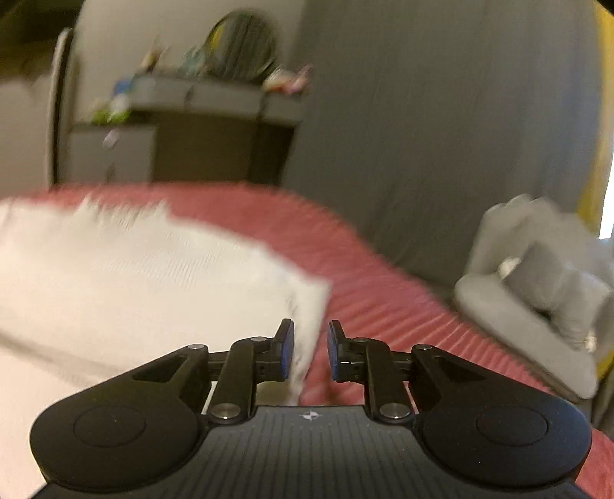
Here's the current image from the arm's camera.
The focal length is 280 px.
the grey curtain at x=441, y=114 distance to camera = 33.1 in
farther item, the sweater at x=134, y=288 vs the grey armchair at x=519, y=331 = the grey armchair
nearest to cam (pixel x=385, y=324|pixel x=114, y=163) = pixel x=385, y=324
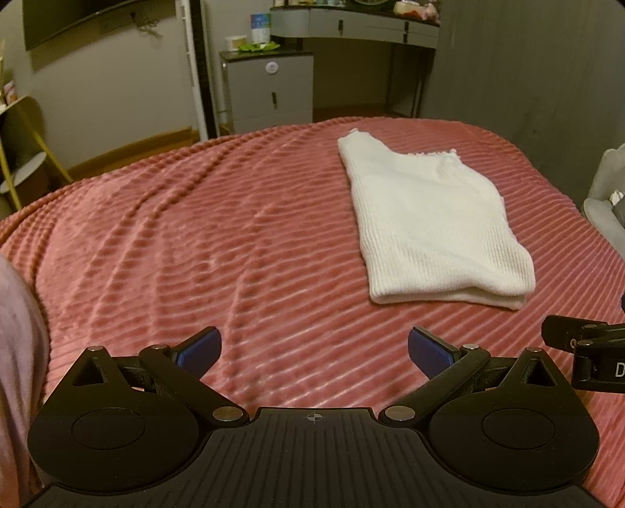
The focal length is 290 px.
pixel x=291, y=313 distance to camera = 10.0 in
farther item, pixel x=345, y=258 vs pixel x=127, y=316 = pixel x=345, y=258
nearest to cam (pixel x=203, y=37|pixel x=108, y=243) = pixel x=108, y=243
